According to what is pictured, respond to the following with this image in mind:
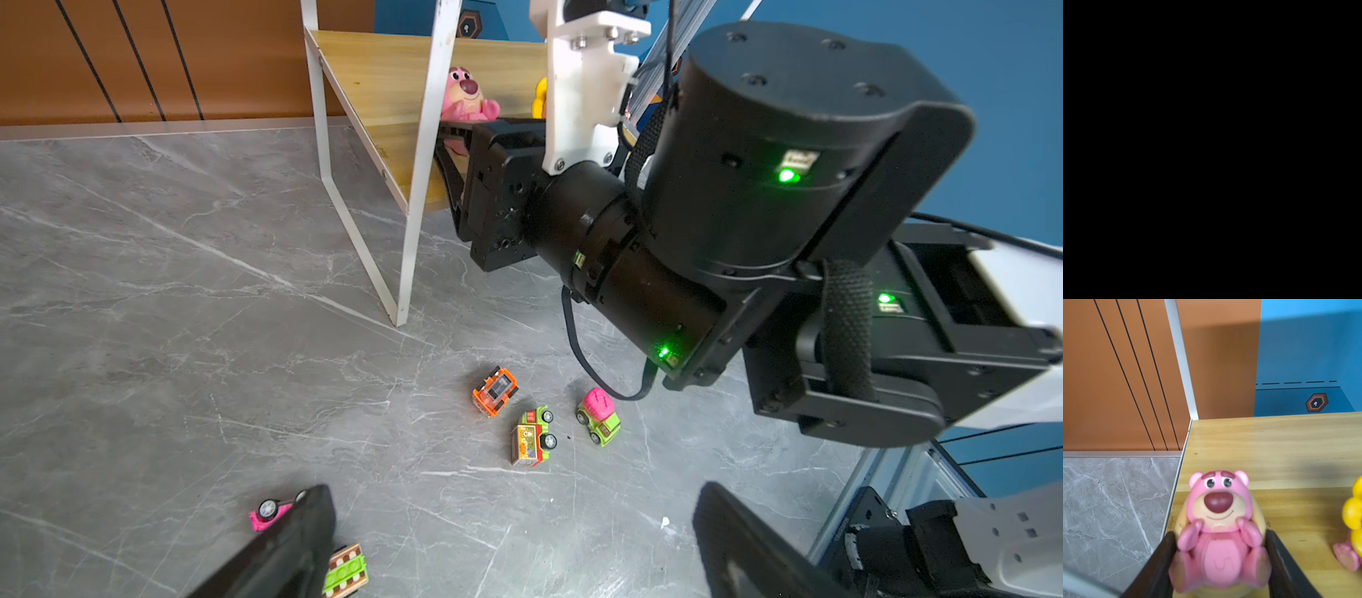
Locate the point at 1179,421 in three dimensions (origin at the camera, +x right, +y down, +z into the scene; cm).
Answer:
(-8.1, -6.5, 42.3)

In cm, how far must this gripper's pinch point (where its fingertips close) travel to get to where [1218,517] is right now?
2.2

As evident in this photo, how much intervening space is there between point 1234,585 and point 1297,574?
0.029 m

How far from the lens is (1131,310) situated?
0.285 meters

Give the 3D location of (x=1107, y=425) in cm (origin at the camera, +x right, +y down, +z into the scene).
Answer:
(-27.3, -5.7, 45.4)

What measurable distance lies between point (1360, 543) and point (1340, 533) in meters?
0.034

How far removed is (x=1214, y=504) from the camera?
3.25 inches

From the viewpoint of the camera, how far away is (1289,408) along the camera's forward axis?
37.0cm

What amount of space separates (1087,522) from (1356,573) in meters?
0.405

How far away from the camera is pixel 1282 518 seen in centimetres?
13.7

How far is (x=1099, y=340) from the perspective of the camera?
0.322 metres

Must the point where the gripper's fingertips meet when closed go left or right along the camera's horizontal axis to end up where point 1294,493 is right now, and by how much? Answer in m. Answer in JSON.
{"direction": "right", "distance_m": 0.071}

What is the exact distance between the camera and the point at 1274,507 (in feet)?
0.471

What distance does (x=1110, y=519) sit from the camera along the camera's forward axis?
1.101 feet

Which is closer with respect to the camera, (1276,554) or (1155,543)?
(1276,554)

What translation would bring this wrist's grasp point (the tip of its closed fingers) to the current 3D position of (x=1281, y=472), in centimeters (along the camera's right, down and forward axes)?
(6.6, -2.5, 7.3)

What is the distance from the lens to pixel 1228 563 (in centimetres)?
7.5

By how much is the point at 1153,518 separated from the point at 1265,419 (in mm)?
263

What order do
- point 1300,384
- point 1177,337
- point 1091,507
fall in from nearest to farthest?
point 1177,337 → point 1300,384 → point 1091,507

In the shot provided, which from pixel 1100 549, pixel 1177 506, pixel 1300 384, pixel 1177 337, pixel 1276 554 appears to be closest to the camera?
pixel 1276 554

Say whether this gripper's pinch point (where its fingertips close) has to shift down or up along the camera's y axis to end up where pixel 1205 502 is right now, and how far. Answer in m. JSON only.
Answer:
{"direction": "up", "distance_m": 0.023}

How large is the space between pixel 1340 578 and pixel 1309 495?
2.27 inches

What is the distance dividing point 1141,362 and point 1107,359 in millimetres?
69

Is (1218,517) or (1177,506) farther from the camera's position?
(1177,506)

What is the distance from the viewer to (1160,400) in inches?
15.41

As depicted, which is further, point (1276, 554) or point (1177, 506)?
point (1177, 506)

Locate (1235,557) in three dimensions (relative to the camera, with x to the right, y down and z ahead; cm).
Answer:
(1.1, 4.6, 7.6)
